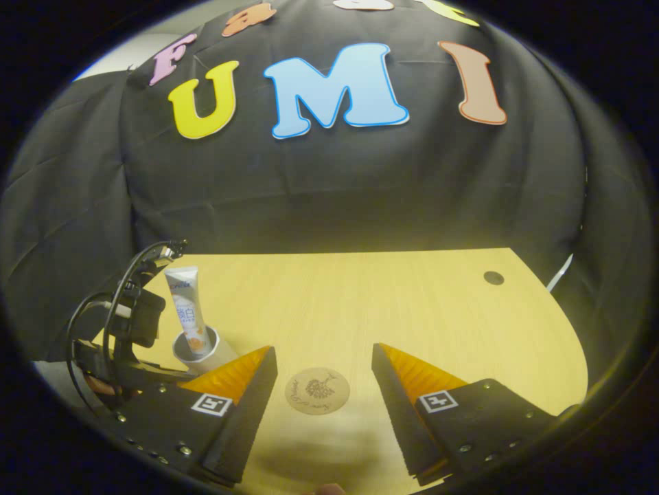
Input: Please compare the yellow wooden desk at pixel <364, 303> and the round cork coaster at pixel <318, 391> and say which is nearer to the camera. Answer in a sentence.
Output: Between the yellow wooden desk at pixel <364, 303> and the round cork coaster at pixel <318, 391>, the one more in the foreground is the round cork coaster.
